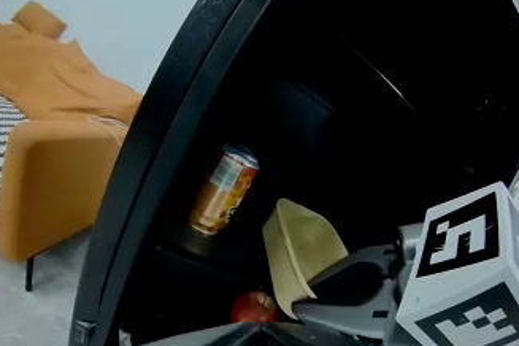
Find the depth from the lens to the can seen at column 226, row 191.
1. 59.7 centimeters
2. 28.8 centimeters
2. 28.8 centimeters

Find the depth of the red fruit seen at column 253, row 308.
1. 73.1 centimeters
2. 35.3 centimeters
2. 35.3 centimeters

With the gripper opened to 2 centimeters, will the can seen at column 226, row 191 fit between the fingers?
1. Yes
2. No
2. No

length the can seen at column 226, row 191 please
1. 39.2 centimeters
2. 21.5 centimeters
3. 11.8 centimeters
3. 11.8 centimeters

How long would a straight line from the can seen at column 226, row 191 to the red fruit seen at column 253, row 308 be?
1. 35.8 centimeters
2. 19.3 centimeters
2. 19.3 centimeters

